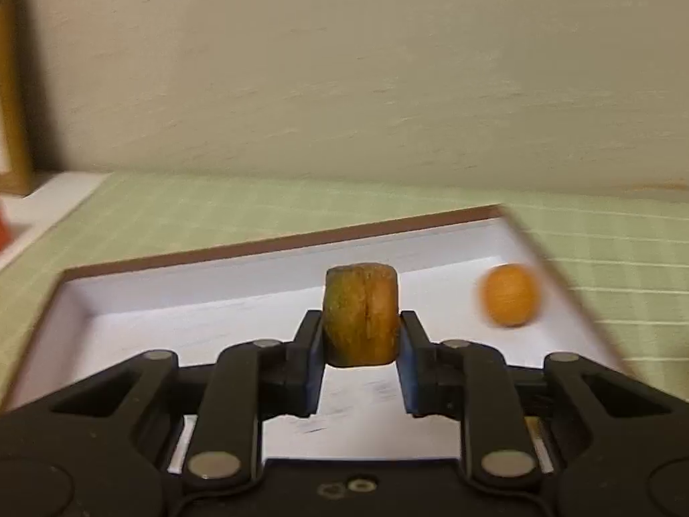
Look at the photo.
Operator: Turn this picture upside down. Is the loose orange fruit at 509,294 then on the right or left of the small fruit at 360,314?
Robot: Left.
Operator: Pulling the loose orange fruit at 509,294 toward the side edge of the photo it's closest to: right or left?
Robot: Right.
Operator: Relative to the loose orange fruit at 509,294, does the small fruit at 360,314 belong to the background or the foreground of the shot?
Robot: The foreground.
